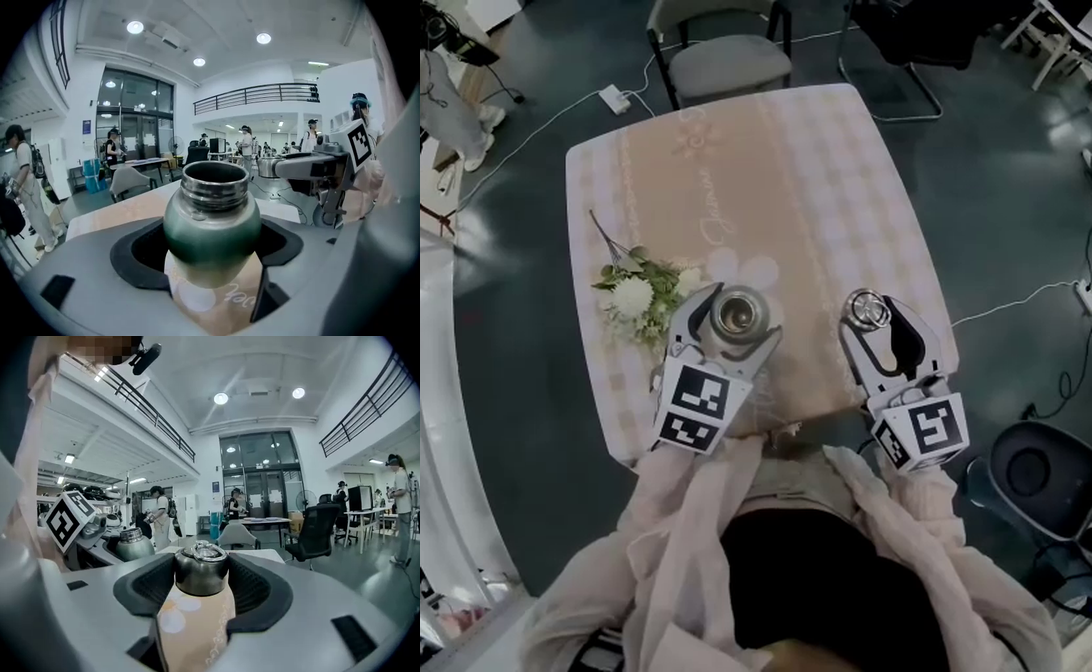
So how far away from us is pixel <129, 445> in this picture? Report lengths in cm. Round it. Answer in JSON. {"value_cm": 195}
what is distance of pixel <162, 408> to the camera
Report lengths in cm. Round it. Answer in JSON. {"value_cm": 256}
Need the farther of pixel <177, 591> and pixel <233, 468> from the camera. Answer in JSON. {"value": "pixel <233, 468>"}
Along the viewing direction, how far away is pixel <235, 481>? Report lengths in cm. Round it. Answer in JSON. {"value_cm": 439}
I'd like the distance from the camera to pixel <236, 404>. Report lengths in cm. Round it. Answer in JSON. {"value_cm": 321}
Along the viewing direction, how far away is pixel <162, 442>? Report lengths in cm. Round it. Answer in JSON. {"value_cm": 216}
